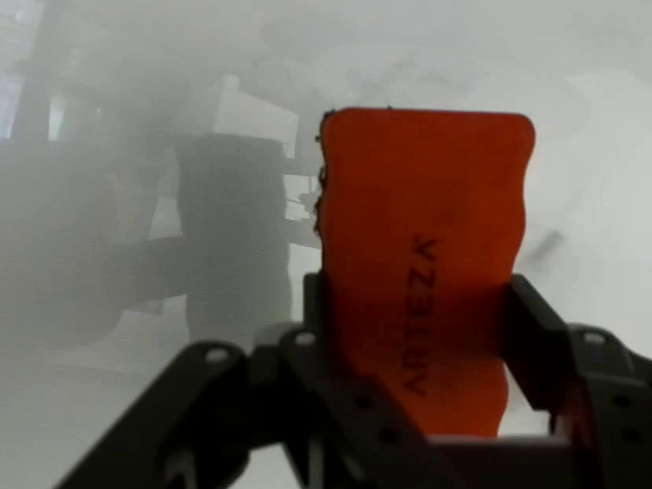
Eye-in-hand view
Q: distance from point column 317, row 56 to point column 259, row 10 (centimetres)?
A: approx 3.1 centimeters
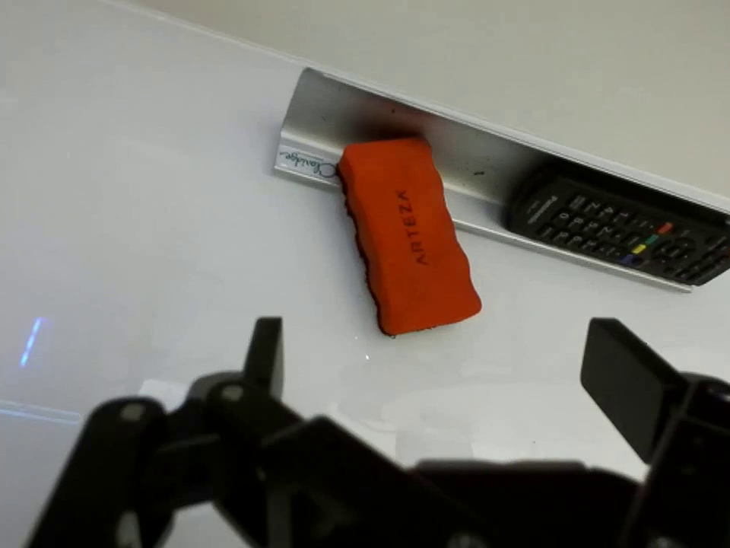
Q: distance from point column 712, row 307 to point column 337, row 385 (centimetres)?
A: approx 31.2 centimeters
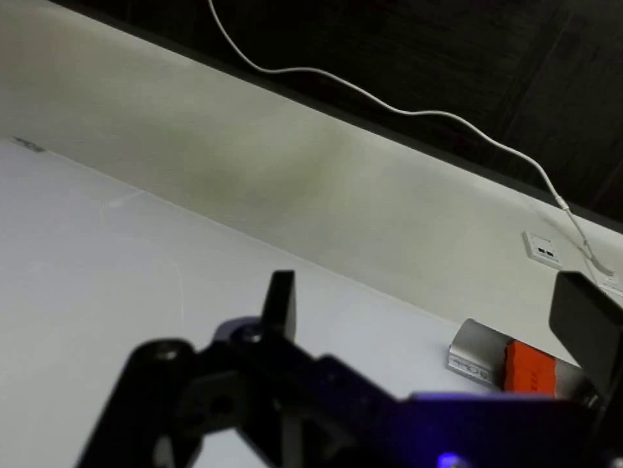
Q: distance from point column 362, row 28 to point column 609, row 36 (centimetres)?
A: approx 61.7 centimeters
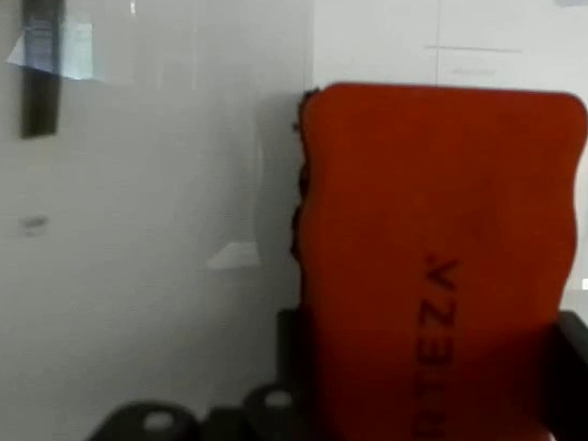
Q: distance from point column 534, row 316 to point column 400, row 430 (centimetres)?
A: approx 3.4 centimeters
